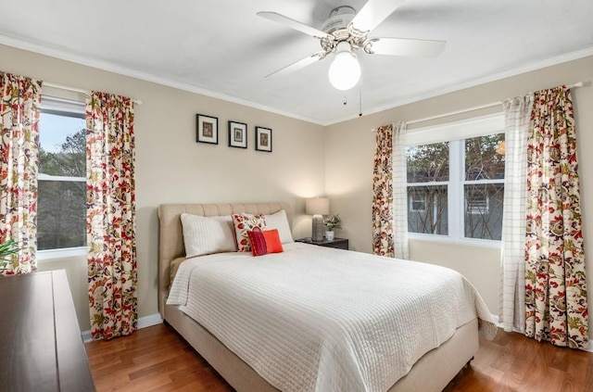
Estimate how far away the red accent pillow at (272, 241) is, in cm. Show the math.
Endpoints: (270, 229), (276, 253)
True size ≈ 25.4 cm
Apparent size = √((276 - 270)² + (253 - 229)²) = 25 px
Focal length ≈ 290 px
Distance = focal length · true size / apparent size = 290 · 25.4 / 25 = 294.6 cm
